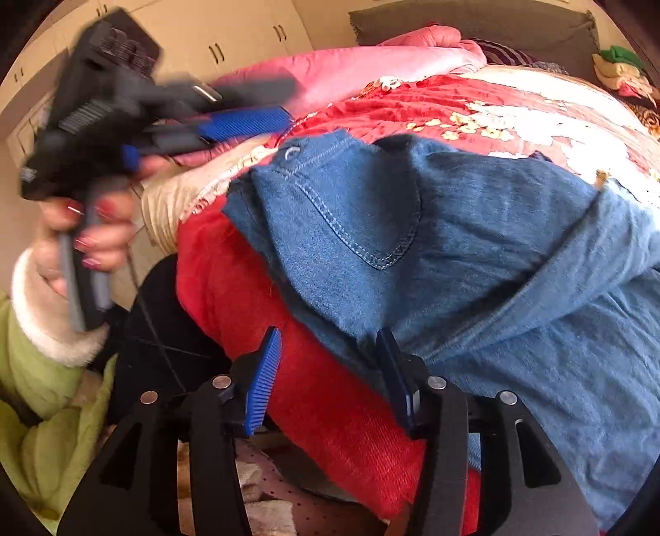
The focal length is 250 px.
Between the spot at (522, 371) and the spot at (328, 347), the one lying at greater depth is the spot at (328, 347).
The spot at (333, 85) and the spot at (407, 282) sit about 0.660 m from each other.
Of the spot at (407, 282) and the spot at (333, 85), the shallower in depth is the spot at (407, 282).
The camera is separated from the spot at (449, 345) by 0.102 m.
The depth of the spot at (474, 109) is 0.274 m.
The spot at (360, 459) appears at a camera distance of 0.111 m.
